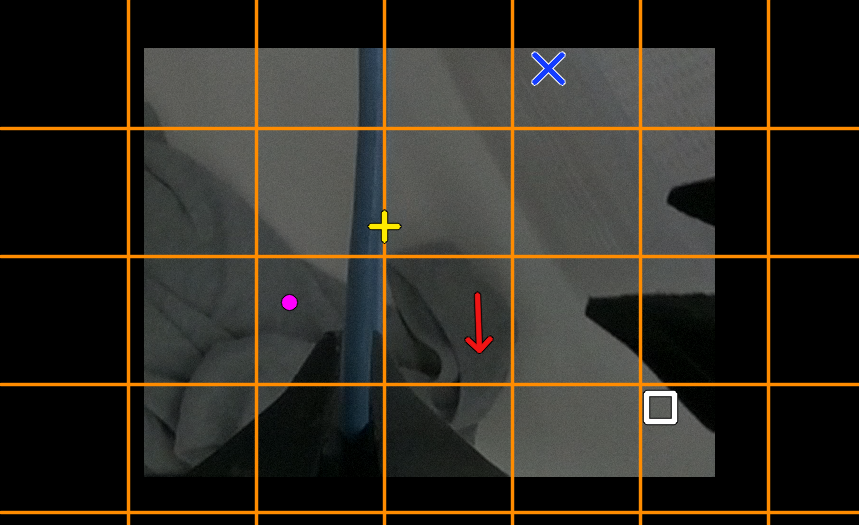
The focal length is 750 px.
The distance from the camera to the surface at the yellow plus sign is 54.0 cm.
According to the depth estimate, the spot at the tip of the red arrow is 51.2 cm from the camera.
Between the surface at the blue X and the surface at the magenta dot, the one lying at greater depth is the surface at the blue X.
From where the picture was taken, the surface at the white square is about 58.7 cm away.
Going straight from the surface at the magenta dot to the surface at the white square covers 29.6 cm.
